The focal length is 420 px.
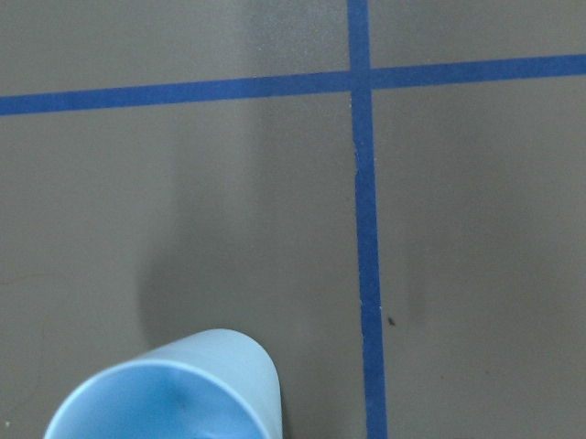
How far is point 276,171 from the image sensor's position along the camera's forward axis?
212 millimetres

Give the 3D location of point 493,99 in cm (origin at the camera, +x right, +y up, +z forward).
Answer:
(9.7, 5.8, 20.5)

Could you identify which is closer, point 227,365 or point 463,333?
point 227,365

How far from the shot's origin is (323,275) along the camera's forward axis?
8.27 inches

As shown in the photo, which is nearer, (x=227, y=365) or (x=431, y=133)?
(x=227, y=365)

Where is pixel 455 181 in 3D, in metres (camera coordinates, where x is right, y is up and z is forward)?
(0.079, 0.018, 0.206)

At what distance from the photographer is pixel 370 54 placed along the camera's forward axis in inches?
8.22

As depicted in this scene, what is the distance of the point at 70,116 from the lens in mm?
219

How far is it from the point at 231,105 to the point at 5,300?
0.514 ft

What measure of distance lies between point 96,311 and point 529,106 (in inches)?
9.42

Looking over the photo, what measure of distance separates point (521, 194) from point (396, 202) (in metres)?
0.06

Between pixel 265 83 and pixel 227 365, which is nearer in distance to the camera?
pixel 227 365

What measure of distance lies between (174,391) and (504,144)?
0.20 metres

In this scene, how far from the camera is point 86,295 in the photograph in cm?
21.9

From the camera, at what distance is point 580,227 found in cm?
20.2

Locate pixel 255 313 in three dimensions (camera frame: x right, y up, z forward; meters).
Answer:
(-0.019, -0.048, 0.212)

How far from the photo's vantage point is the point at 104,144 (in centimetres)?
21.8

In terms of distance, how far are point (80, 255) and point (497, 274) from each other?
0.21m

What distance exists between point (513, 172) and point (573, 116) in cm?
3.9

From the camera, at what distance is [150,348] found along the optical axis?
0.22 meters

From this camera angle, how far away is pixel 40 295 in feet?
0.72
